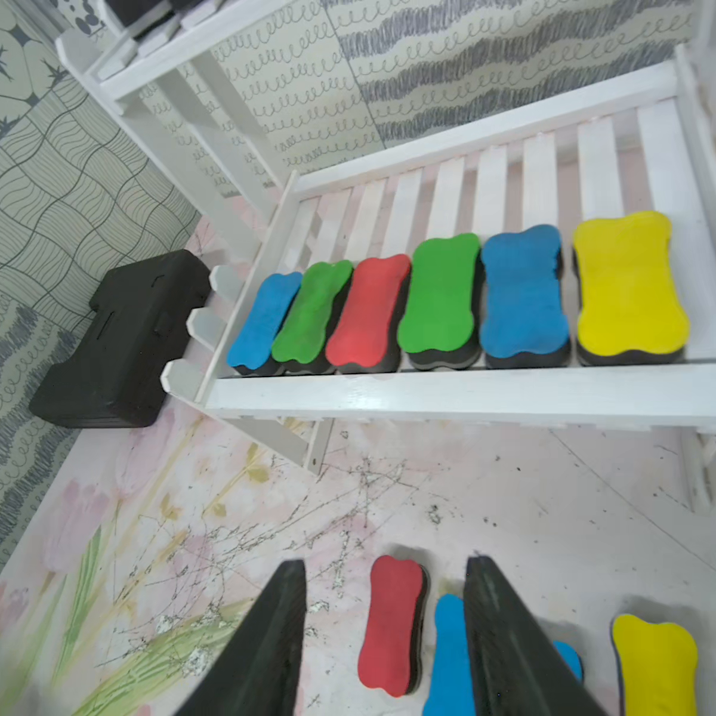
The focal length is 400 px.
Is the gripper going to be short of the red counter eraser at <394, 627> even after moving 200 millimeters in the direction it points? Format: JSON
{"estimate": false}
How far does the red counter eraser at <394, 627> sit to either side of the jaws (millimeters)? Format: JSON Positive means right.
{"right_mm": 8}
